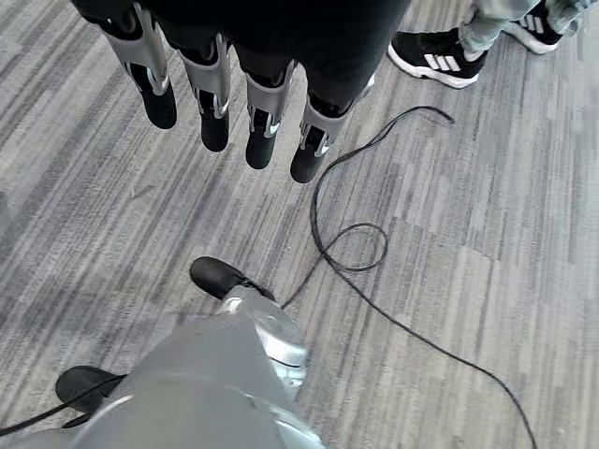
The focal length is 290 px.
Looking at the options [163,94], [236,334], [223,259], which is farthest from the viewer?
[223,259]

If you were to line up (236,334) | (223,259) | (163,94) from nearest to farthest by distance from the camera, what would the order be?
(163,94)
(236,334)
(223,259)

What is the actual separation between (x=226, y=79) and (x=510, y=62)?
1103 millimetres

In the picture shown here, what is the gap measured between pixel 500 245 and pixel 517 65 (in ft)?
1.872

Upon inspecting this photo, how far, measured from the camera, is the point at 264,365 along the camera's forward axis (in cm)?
21.0

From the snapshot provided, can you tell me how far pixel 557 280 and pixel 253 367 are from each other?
2.933 feet

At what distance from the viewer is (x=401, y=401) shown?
2.042 feet

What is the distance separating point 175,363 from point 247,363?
44 millimetres

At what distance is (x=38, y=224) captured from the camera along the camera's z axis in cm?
58.1

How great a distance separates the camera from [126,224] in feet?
1.993

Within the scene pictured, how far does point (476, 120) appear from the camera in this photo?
2.662 ft

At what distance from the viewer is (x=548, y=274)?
73.9 centimetres

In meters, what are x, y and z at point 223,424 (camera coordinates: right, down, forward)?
(-0.027, 0.082, 0.132)

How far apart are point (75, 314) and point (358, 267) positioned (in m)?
0.572

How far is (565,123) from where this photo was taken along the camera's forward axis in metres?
0.841

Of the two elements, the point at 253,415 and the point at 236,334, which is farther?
the point at 236,334

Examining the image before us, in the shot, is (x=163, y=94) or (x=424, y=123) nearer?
(x=163, y=94)

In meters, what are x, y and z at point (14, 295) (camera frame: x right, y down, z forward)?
(-0.491, 0.101, 0.535)

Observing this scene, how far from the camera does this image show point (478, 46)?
75.2 cm

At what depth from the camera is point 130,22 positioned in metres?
0.084

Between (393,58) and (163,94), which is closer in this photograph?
(163,94)

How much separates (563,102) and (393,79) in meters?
0.530

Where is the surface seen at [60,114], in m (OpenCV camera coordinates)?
(-0.474, -0.265, 0.623)
